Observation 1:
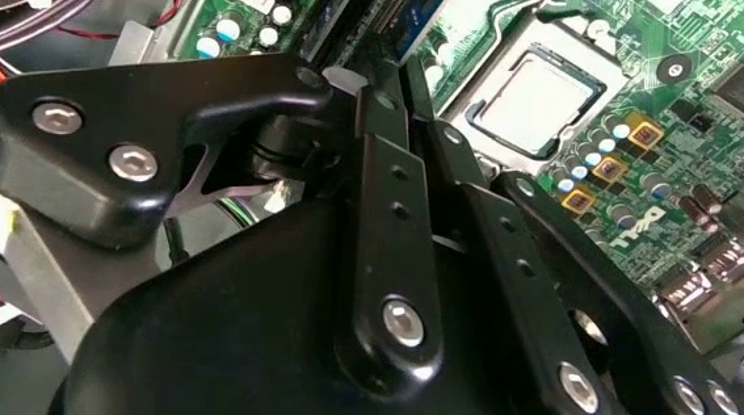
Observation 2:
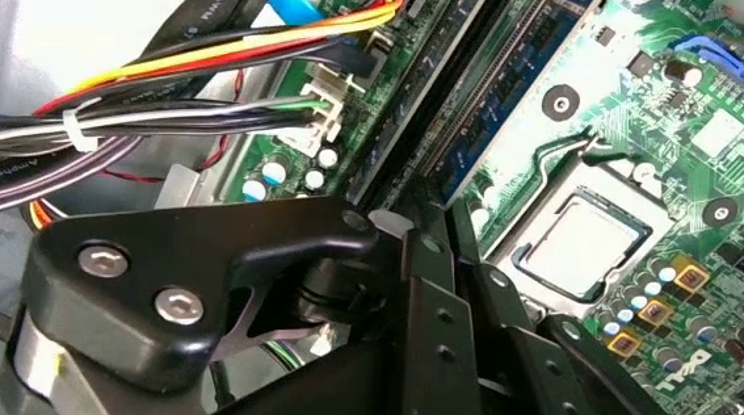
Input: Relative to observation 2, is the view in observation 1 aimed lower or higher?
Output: lower
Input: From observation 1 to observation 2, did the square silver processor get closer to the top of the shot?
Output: no
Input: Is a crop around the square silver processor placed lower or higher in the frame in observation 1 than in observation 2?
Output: higher
